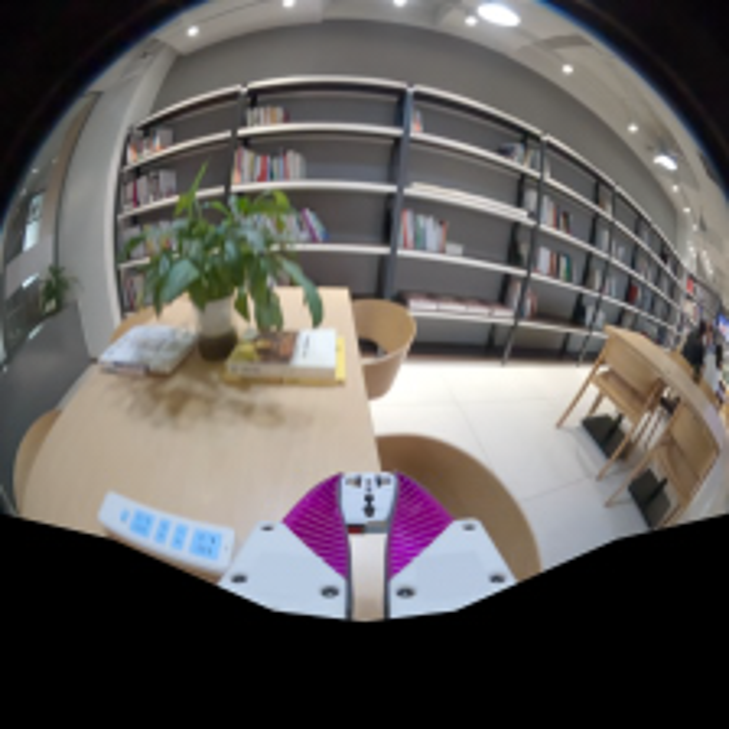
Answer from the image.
Find the distance between the bookshelves seen at x=392, y=203 and the camera. Use centimeters. Use a full sentence.
Answer:
The distance between the camera and the bookshelves seen at x=392, y=203 comes out to 168 cm.
Find the distance between the potted plant seen at x=235, y=255 and the camera. Use centimeters. Use a full sentence.
Answer:
The distance between the camera and the potted plant seen at x=235, y=255 comes out to 34 cm.
Find the distance between the surface at x=258, y=288 and the camera. Use centimeters. Use a full sentence.
Answer:
The distance between the camera and the surface at x=258, y=288 comes out to 38 cm.
Find the distance between the surface at x=421, y=297 and the camera. Use centimeters. Use a full sentence.
Answer:
The distance between the camera and the surface at x=421, y=297 comes out to 203 cm.
Find the distance between the surface at x=584, y=453 and the camera. Use centimeters. Use a full sentence.
Answer:
The distance between the camera and the surface at x=584, y=453 comes out to 133 cm.
Find the distance between the surface at x=258, y=515 and the camera. Use centimeters. Use a full sentence.
Answer:
The distance between the camera and the surface at x=258, y=515 comes out to 27 cm.
